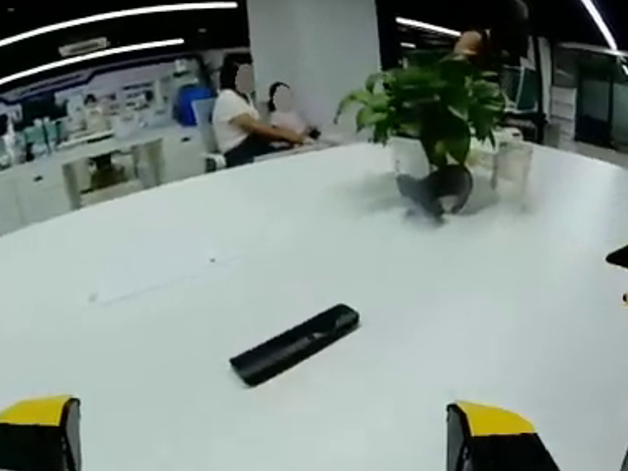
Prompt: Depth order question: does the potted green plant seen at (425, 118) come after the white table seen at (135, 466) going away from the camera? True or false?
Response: True.

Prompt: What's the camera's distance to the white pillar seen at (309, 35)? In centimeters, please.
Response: 258.5

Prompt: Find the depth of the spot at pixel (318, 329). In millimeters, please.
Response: 363

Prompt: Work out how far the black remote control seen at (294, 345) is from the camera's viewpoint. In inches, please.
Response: 13.4

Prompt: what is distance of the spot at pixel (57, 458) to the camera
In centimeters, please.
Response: 5.6

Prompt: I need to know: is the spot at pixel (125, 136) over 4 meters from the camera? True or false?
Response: False.

